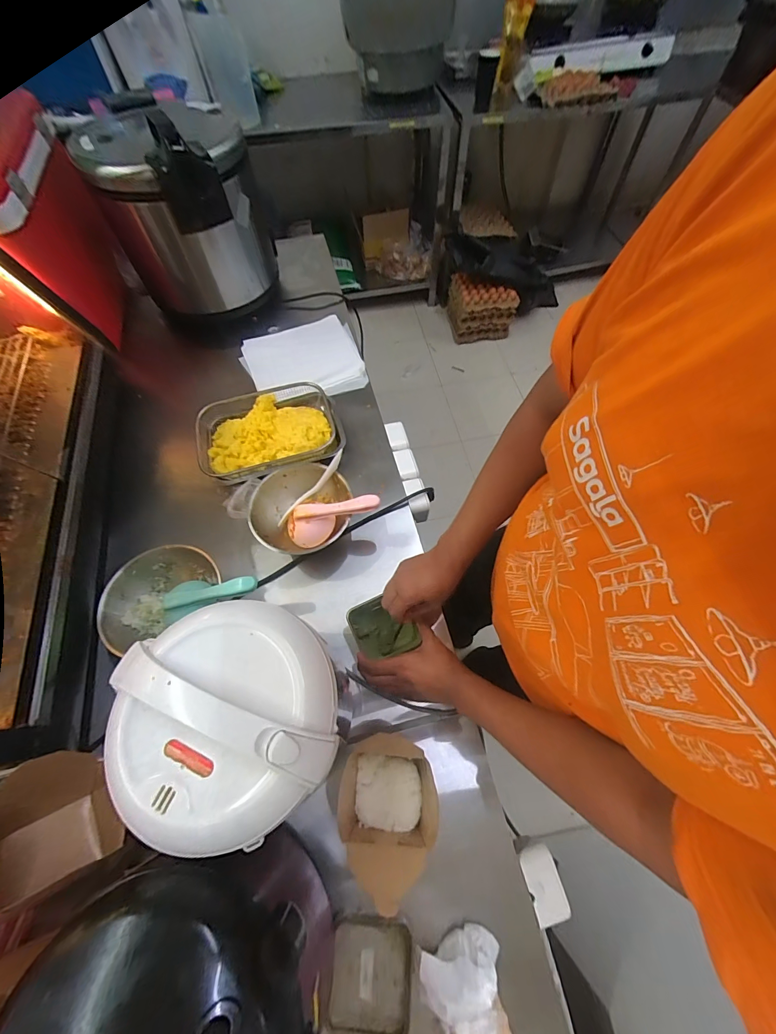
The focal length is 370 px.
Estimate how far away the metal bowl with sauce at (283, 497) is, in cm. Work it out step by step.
Endpoints: (246, 519), (349, 519)
Physical size: about 20.2 cm
Size in pixels = 349 - 246 = 103 px
Depth = focal length * physical size / size in pixels = 370 * 20.2 / 103 = 72.6 cm
